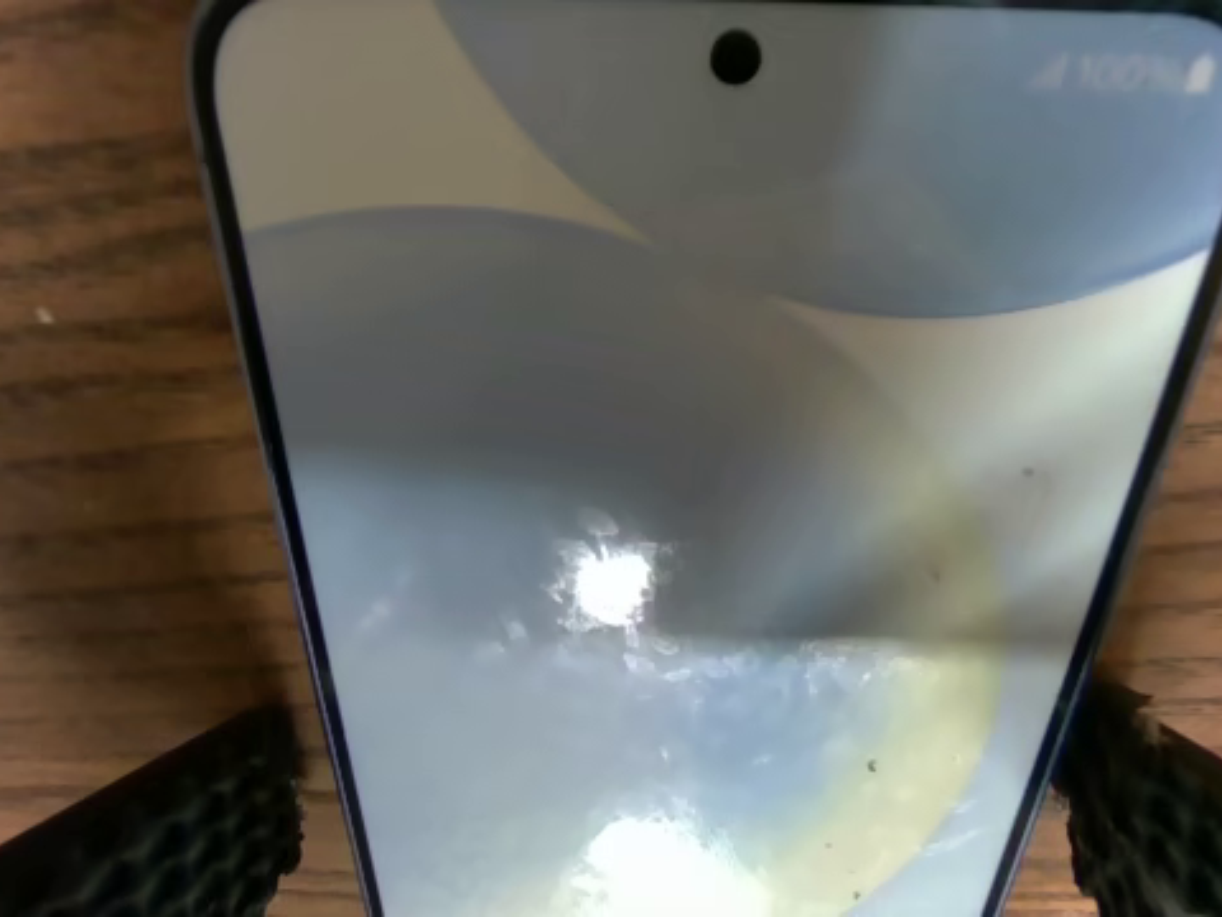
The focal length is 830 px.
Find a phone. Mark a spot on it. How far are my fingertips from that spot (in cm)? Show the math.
Where the fingertips would meet: at (649, 752), depth ≈ 9.5 cm
Phone: at (724, 278), depth ≈ 6.2 cm
Ahead = object depth - fingertip depth = 6.2 - 9.5 = -3.3 cm
Right of the fingertips ≈ 0.6 cm
Down from the fingertips ≈ -4.7 cm
Distance = √(ahead² + right² + down²) = √((-3.3)² + 0.6² + (-4.7)²) = 5.8 cm
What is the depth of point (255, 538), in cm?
8.3
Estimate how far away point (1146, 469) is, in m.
0.069
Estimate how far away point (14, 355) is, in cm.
7.4
